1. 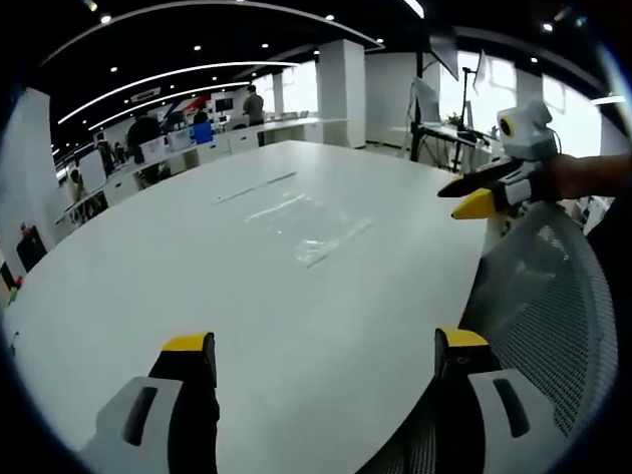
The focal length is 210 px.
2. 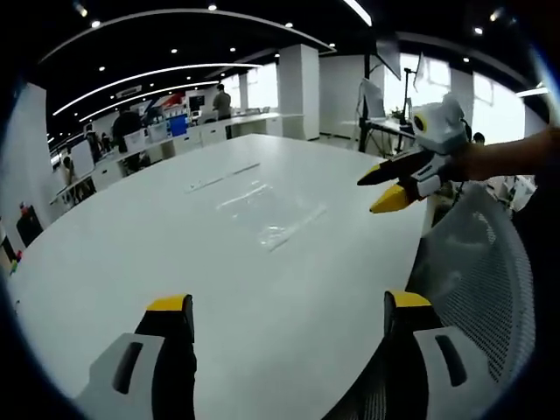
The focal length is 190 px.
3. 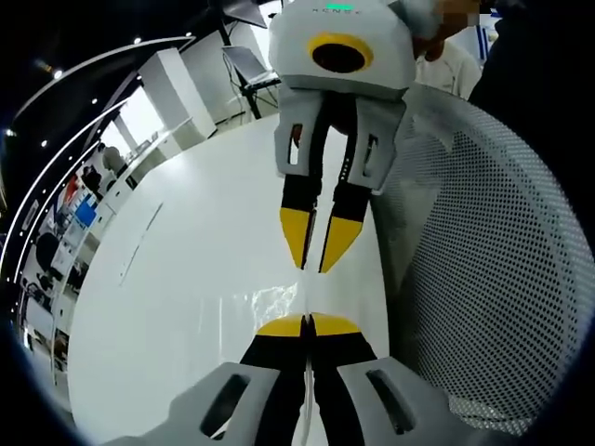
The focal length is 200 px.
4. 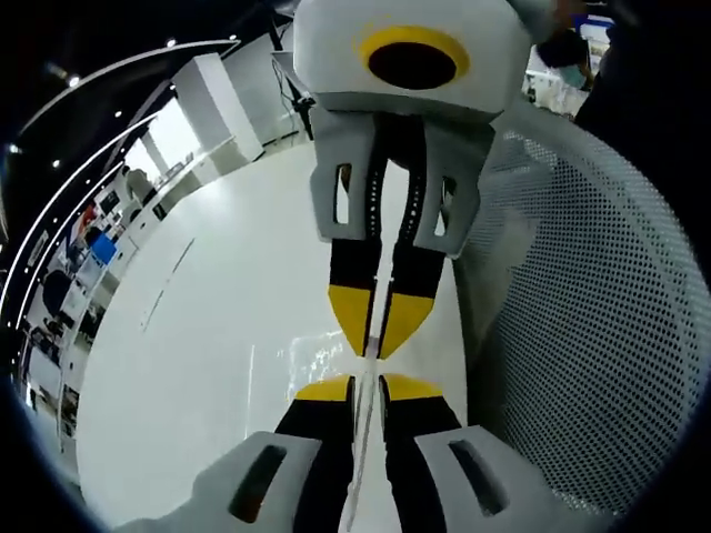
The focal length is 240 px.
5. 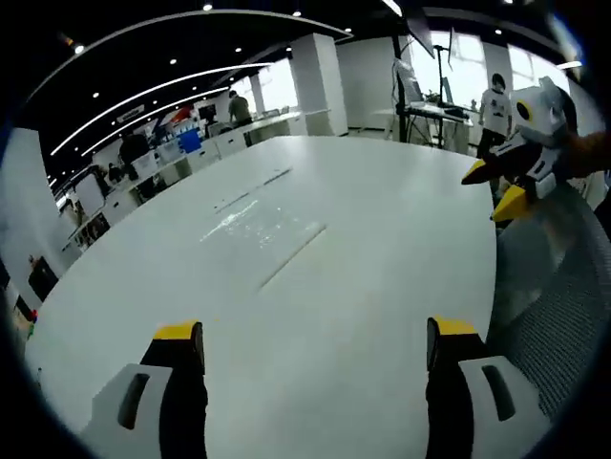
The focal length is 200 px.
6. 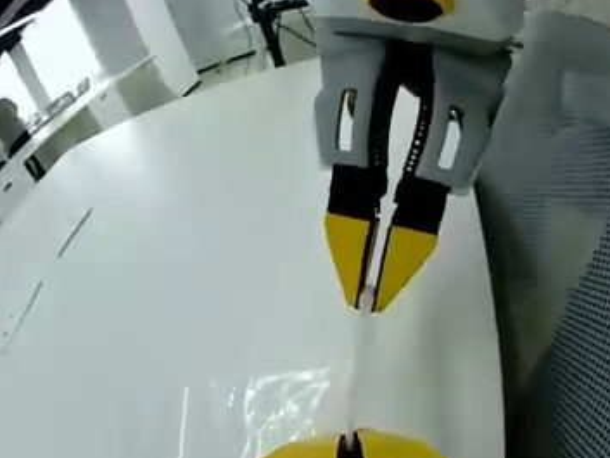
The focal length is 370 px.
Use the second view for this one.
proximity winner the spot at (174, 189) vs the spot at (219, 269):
spot at (219, 269)
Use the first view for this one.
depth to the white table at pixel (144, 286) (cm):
28
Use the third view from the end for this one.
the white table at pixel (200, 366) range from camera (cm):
24
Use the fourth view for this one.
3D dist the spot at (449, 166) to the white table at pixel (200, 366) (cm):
34
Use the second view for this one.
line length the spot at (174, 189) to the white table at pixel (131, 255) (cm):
31
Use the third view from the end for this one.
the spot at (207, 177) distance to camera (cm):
246
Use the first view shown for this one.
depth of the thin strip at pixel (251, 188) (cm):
60
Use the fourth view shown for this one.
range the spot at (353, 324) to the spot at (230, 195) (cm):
68
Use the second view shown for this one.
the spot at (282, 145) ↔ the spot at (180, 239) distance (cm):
74
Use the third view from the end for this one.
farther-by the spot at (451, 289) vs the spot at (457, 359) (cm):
5
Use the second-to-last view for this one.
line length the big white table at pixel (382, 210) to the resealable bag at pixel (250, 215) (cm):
28
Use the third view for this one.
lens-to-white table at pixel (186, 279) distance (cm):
28
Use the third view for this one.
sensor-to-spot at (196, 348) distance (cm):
19
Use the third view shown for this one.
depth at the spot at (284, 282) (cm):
23
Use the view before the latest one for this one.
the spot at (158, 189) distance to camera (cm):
280
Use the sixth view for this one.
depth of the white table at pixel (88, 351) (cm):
31
